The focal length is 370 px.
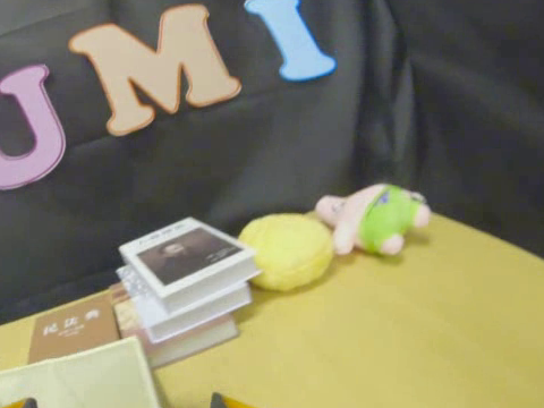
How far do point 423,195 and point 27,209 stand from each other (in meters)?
1.256

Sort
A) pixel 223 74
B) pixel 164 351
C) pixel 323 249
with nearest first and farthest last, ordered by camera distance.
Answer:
1. pixel 164 351
2. pixel 323 249
3. pixel 223 74

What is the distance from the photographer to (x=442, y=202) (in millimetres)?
1266

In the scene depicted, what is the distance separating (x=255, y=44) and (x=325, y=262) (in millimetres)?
706

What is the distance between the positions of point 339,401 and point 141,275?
392 mm

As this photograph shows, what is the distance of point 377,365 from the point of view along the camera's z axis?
0.444 metres

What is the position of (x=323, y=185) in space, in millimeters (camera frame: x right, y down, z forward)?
(155, -65, 1094)

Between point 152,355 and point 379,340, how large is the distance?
337mm

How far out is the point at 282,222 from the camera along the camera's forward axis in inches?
27.25

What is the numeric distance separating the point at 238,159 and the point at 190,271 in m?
0.552

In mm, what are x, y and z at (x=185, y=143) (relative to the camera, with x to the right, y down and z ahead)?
(-219, -186, 957)

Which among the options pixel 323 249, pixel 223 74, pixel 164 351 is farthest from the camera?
pixel 223 74

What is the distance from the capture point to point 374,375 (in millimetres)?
428

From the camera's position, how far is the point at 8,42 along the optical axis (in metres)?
0.681

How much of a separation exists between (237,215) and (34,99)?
0.650 m

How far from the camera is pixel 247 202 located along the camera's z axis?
1.054 meters

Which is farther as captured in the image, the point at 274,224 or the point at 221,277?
the point at 274,224

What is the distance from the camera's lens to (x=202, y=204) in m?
1.015

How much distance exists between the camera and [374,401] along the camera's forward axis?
383 millimetres

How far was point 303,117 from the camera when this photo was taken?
41.81 inches

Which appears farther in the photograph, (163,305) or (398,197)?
(398,197)

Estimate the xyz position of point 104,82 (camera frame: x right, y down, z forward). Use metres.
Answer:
(-0.383, -0.367, 0.824)

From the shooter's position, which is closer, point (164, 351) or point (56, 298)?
point (164, 351)
